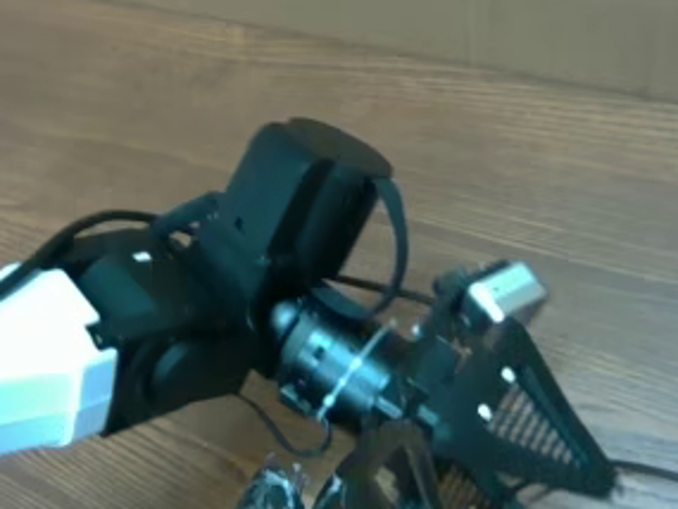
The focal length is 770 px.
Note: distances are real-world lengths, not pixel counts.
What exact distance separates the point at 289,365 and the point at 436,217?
0.844 ft

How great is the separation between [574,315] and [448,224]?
116mm

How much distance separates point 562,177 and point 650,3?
0.451 ft

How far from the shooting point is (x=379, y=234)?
597mm

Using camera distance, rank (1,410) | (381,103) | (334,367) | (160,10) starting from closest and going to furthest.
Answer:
(1,410)
(334,367)
(381,103)
(160,10)

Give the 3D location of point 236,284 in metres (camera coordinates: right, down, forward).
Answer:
(-0.047, 0.013, 0.355)

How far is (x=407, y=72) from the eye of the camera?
0.677 meters

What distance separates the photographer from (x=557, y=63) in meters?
0.620

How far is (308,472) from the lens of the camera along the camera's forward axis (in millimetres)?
515

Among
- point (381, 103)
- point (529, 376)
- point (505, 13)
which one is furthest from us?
point (381, 103)

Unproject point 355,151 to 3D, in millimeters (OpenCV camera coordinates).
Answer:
(8, -49, 365)

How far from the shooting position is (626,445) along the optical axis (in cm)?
48.0

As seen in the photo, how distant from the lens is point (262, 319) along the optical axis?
0.368 meters

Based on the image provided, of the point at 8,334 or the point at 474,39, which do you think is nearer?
the point at 8,334

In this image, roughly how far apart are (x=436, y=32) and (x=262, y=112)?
6.62 inches

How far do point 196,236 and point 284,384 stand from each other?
8.3cm

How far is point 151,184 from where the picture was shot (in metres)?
0.676

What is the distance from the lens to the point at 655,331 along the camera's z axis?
0.512 meters

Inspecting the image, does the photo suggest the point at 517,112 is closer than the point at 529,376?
No

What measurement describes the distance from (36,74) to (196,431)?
0.448m

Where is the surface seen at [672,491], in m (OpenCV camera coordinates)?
(0.197, 0.140, 0.461)

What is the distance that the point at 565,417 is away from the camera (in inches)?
12.98

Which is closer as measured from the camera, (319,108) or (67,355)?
(67,355)
